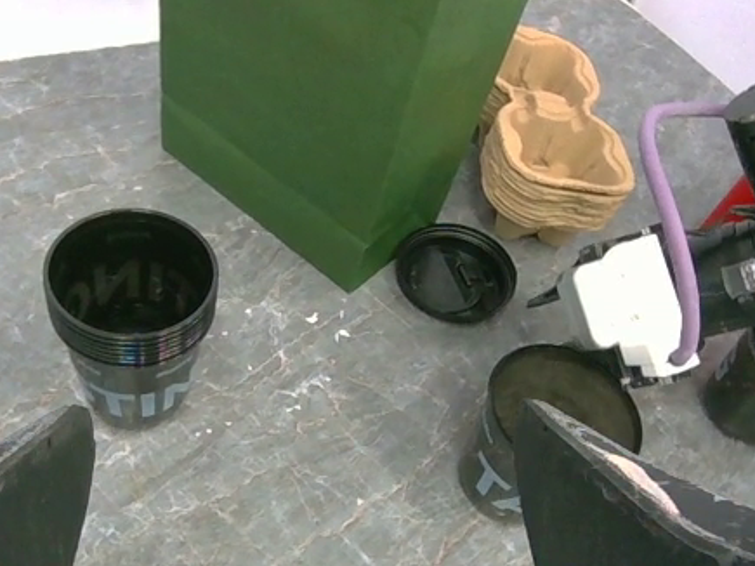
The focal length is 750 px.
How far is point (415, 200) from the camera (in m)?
0.539
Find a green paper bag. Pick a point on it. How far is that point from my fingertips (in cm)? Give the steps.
Where the fingertips would meet: at (300, 423), depth ≈ 14.9 cm
Green paper bag: at (344, 66), depth ≈ 43.9 cm
Forward = object depth − fingertip depth = 43.9 − 14.9 = 29.0 cm
Right of the fingertips ≈ 2.2 cm
Down from the fingertips ≈ -17.2 cm
Distance = √(forward² + right² + down²) = √(29.0² + 2.2² + (-17.2)²) = 33.8 cm
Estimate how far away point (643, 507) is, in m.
0.092
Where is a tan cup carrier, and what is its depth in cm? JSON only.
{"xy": [554, 144], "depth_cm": 61.9}
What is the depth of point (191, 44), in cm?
51.9
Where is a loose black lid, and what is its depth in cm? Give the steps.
Location: (455, 273)
Edge pixels: (396, 273), (516, 273)
Span in pixels = 516 − 396 = 120 px
Real span ≈ 9.4 cm
Depth = focal length × real span / span in pixels = 750 × 9.4 / 120 = 58.8 cm
